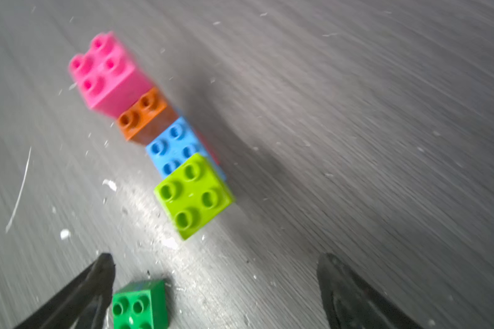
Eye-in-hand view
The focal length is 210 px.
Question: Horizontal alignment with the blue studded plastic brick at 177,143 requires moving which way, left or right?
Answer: Left.

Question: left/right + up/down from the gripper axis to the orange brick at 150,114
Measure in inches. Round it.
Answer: 2in to the left, then 2in up.

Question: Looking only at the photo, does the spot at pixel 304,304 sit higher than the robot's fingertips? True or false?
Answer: False.

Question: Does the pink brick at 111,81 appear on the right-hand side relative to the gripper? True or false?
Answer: False.

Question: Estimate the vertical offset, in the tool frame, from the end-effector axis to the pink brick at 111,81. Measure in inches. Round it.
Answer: 3in up.

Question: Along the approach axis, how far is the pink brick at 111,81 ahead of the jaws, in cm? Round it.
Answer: About 5cm.

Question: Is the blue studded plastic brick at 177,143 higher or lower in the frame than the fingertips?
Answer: Higher.

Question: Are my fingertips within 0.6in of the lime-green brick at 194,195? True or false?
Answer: False.

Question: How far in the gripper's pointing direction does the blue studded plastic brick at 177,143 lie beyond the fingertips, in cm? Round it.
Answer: About 6cm.

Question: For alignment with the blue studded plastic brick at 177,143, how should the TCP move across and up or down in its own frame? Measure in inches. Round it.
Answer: 1in to the left, then 1in up.

